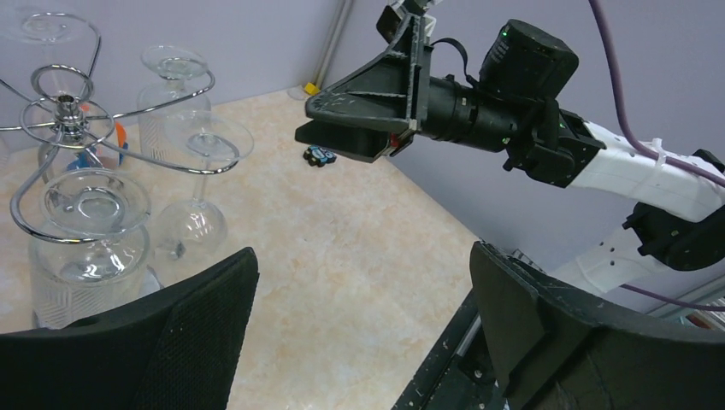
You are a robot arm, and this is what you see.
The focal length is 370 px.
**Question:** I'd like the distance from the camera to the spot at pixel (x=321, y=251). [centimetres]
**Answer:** I'd estimate 70.3 centimetres.

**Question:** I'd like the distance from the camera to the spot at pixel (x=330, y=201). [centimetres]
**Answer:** I'd estimate 80.0 centimetres.

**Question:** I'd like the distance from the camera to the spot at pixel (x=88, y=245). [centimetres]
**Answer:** I'd estimate 22.3 centimetres.

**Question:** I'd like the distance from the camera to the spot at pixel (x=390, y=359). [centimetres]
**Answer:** I'd estimate 61.3 centimetres.

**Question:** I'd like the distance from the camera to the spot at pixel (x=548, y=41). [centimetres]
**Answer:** I'd estimate 29.9 centimetres.

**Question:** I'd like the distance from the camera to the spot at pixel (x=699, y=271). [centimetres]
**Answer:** I'd estimate 72.3 centimetres.

